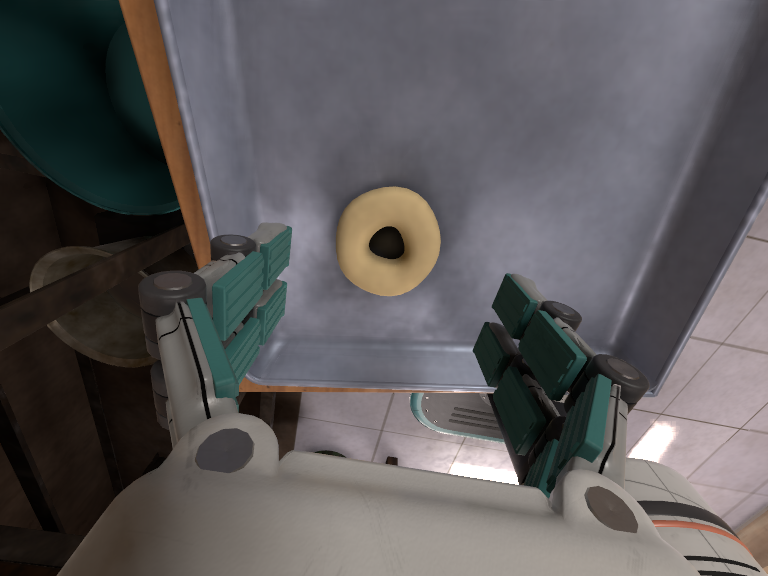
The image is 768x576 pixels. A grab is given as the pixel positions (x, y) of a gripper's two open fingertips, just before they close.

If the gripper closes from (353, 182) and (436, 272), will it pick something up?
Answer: Yes

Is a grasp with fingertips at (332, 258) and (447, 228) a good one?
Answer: Yes

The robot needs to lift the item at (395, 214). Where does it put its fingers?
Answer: [[323, 237], [451, 241]]

